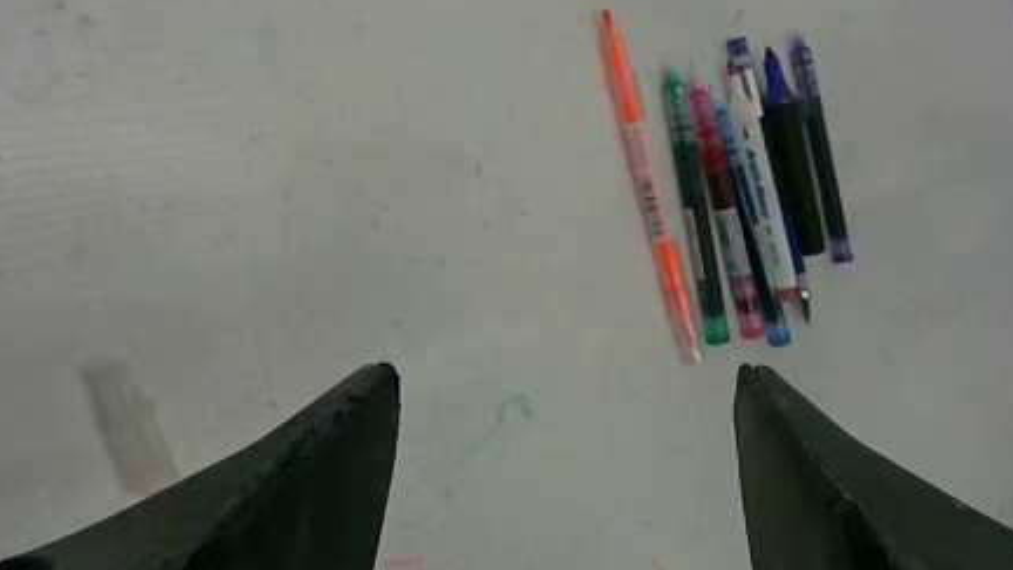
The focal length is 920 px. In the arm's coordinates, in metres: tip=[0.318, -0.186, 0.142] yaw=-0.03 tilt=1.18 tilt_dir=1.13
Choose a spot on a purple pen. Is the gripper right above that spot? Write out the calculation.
Purple pen: at (805, 69)
Spot straight below the gripper: (241, 374)
Error right in the image ≈ 0.271 m
Error up in the image ≈ 0.152 m
Image right, in the arm's axes = (cos(yaw), sin(yaw)) = (cos(-0.03), sin(-0.03)) = (1.000, -0.030)
Image up, in the arm's axes = (-sin(yaw), cos(yaw)) = (0.030, 1.000)
Move = error right · image right + error up · image up = 0.271 · (1.000, -0.030) + 0.152 · (0.030, 1.000) = (0.276, 0.144) m
New position = tip + move = (0.318, -0.186) + (0.276, 0.144) = (0.594, -0.042) m
Length of the move = √(0.276² + 0.144²) = 0.311 m
Lined up (within 0.02 m)? 0.311 ≥ 0.02, so no
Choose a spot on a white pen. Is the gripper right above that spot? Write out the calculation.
White pen: at (746, 111)
Spot straight below the gripper: (241, 374)
Error right in the image ≈ 0.218 m
Error up in the image ≈ 0.119 m
Image right, in the arm's axes = (cos(yaw), sin(yaw)) = (cos(-0.03), sin(-0.03)) = (1.000, -0.030)
Image up, in the arm's axes = (-sin(yaw), cos(yaw)) = (0.030, 1.000)
Move = error right · image right + error up · image up = 0.218 · (1.000, -0.030) + 0.119 · (0.030, 1.000) = (0.222, 0.112) m
New position = tip + move = (0.318, -0.186) + (0.222, 0.112) = (0.540, -0.074) m
Length of the move = √(0.222² + 0.112²) = 0.249 m
Lined up (within 0.02 m)? 0.249 ≥ 0.02, so no
